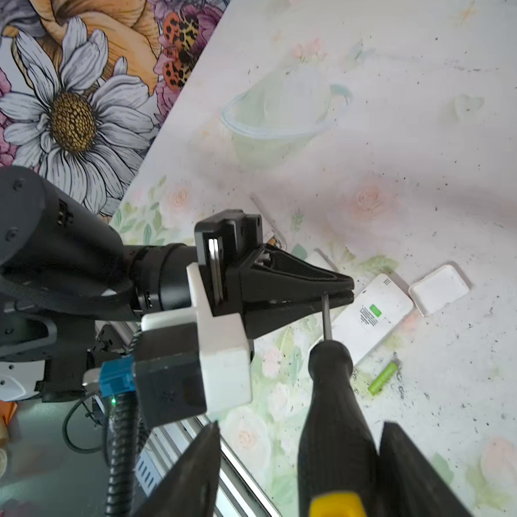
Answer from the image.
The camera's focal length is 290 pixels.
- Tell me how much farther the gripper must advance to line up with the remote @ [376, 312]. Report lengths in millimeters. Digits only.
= 223
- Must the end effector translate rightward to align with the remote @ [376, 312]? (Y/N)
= Y
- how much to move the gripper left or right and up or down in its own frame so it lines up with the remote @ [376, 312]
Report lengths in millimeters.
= right: 94, down: 105
